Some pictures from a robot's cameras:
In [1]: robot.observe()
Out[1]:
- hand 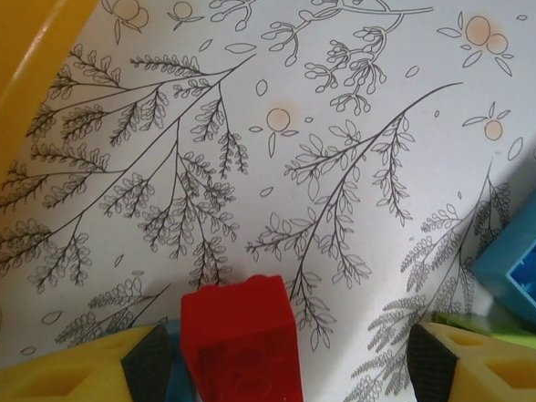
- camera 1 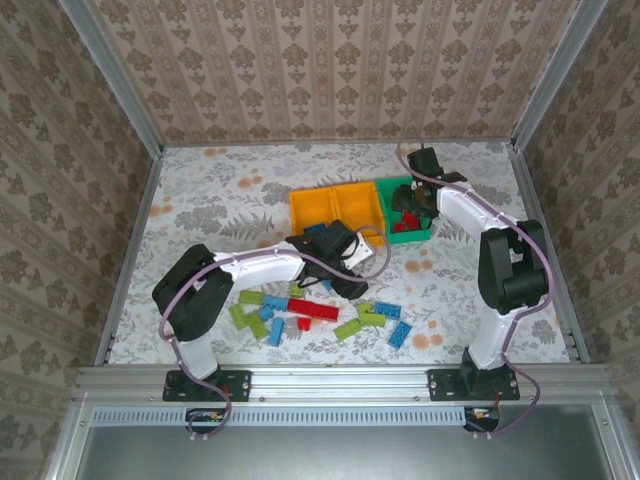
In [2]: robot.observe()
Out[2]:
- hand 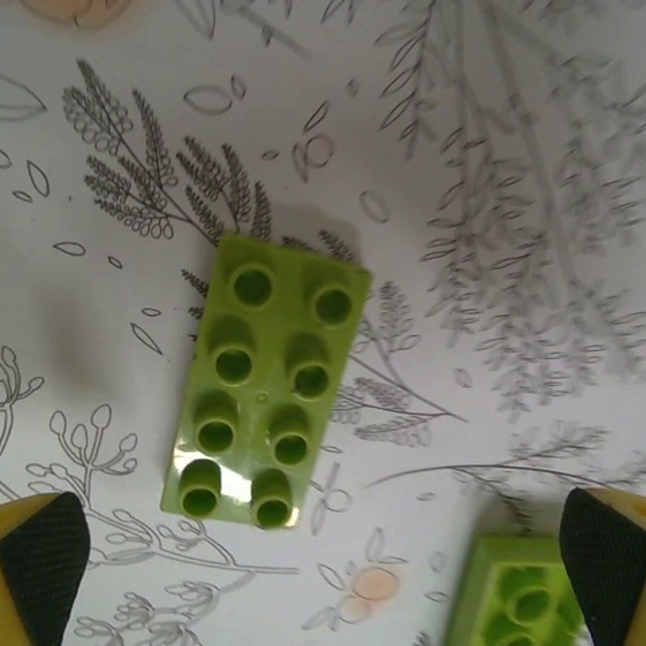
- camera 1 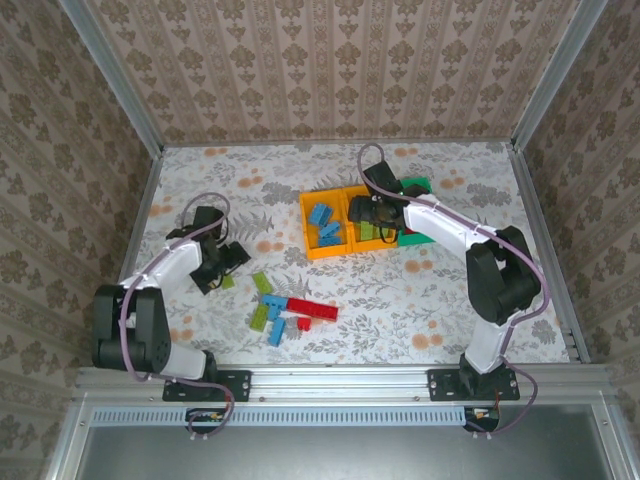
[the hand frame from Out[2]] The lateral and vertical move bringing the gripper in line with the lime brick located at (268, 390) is 0.4 in left and 0.4 in up.
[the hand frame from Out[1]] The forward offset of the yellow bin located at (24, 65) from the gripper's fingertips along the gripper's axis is 1.3 in.
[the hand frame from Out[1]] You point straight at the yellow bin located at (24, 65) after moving 2.8 in left and 2.6 in up.
